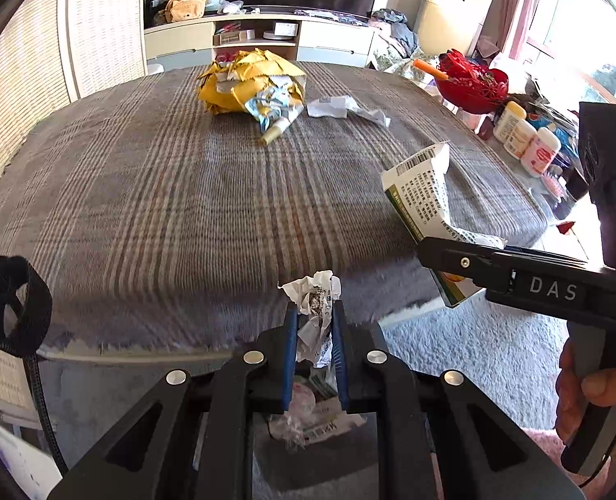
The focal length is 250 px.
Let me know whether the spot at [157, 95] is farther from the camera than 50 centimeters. No.
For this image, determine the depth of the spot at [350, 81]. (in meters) Approximately 0.412 meters.
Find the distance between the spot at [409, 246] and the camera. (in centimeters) Maybe 19.2 centimeters.
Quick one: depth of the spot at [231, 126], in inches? About 10.3 inches from the camera.
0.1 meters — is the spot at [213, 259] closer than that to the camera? No.
